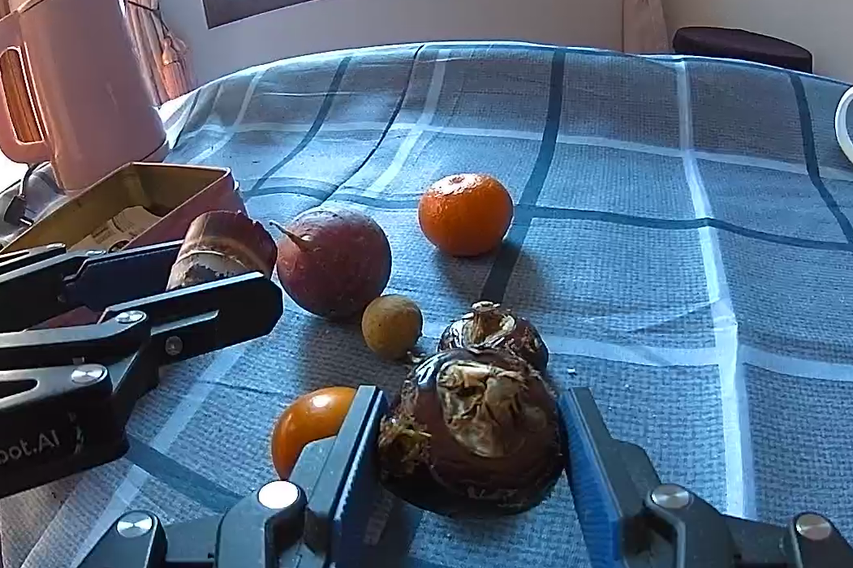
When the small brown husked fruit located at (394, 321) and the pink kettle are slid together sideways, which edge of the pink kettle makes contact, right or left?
right

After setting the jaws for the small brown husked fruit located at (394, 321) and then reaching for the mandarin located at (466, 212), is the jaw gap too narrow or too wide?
too narrow

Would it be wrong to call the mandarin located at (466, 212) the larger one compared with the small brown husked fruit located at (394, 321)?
no

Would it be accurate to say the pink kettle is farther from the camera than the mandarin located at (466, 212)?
yes

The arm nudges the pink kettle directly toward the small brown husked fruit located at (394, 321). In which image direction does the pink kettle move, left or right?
right

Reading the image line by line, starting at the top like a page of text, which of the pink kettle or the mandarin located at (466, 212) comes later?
the mandarin

